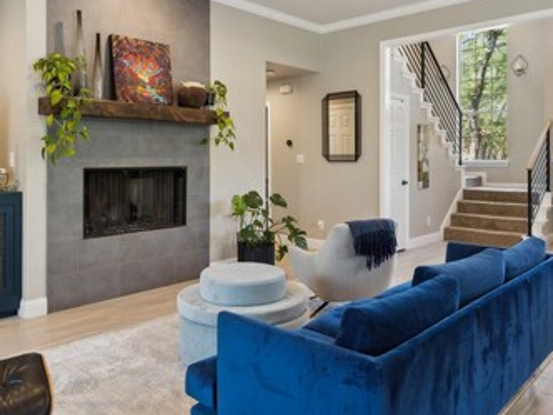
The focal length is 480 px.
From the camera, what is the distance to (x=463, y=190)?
804cm

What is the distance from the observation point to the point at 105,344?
335 centimetres

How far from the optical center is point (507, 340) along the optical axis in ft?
7.44

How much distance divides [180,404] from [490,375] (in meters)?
1.53

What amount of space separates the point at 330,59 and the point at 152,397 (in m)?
4.97

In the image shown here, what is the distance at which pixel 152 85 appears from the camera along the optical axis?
441cm

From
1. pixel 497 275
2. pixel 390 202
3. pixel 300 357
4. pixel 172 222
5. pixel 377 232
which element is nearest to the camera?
pixel 300 357

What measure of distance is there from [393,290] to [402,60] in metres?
4.78

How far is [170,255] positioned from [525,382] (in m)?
3.30

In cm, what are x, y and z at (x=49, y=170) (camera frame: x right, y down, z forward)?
(-187, -31, 389)

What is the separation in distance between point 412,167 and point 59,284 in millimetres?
4811

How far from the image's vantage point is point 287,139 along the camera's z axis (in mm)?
7044

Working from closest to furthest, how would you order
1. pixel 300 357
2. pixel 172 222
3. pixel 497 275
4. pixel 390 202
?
1. pixel 300 357
2. pixel 497 275
3. pixel 172 222
4. pixel 390 202

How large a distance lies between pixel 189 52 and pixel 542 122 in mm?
6431

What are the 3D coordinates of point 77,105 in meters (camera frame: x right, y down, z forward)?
(-1.60, -0.82, 3.74)

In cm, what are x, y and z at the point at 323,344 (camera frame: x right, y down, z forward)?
(16, 45, 165)

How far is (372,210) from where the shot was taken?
19.9 ft

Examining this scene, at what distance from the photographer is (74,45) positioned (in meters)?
3.95

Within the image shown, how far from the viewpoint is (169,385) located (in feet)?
9.18

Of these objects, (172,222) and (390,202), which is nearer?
(172,222)

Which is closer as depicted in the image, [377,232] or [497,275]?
[497,275]

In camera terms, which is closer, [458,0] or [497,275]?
[497,275]

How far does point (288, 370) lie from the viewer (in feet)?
5.55
